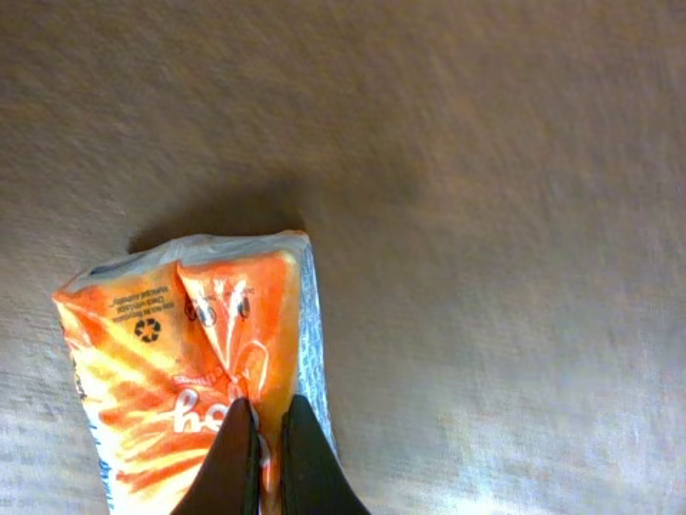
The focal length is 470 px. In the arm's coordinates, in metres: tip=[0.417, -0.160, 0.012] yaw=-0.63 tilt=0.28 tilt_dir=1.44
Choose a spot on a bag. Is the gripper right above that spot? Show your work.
Bag: at (193, 324)
Going straight down, the gripper lands at: (283, 379)
Offset right in the image ~ -0.016 m
Offset up in the image ~ 0.020 m
Image right, in the arm's axes = (cos(yaw), sin(yaw)) = (cos(-0.63), sin(-0.63)) = (0.808, -0.589)
Image up, in the arm's axes = (-sin(yaw), cos(yaw)) = (0.589, 0.808)
Move = offset right * image right + offset up * image up = -0.016 * (0.808, -0.589) + 0.020 * (0.589, 0.808) = (-0.001, 0.026) m
Target = tip + move = (0.417, -0.160) + (-0.001, 0.026) = (0.416, -0.134) m
Distance to move = sqrt((-0.001)**2 + 0.026**2) = 0.026 m
Lined up (within 0.02 m)? 0.026 >= 0.02, so no
